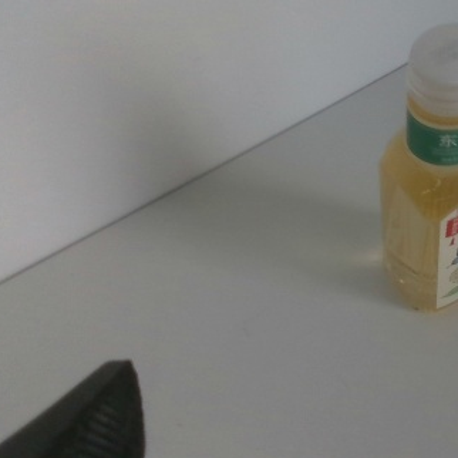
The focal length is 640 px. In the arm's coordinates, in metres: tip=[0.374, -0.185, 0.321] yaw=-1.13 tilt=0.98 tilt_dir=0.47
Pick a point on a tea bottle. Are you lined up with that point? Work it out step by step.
Tea bottle: pixel (447, 172)
Going straight down, the gripper lands: below the image
Error right in the image: about 0.052 m
Error up in the image: about 0.168 m
Image right, in the arm's axes = (cos(yaw), sin(yaw)) = (cos(-1.13), sin(-1.13)) = (0.427, -0.904)
Image up, in the arm's axes = (-sin(yaw), cos(yaw)) = (0.904, 0.427)
Move = error right * image right + error up * image up = 0.052 * (0.427, -0.904) + 0.168 * (0.904, 0.427) = (0.174, 0.025) m
New position = tip + move = (0.374, -0.185) + (0.174, 0.025) = (0.548, -0.160) m
Length of the move = sqrt(0.174^2 + 0.025^2) = 0.176 m
Lined up (within 0.02 m)? 0.176 >= 0.02, so no
